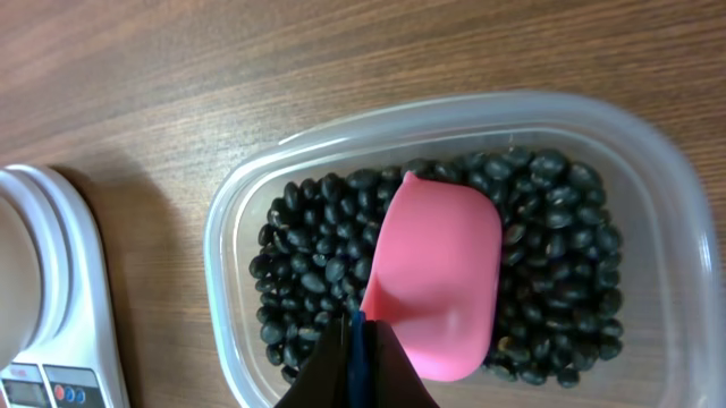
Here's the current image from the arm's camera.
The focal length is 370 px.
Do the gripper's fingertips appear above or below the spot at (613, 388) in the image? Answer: above
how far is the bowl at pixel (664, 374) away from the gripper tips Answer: 14.6cm
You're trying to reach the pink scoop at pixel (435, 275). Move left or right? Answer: right
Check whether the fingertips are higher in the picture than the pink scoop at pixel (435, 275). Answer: no
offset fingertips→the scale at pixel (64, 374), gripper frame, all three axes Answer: left: 23.1cm, then down: 16.9cm, then forward: 13.0cm
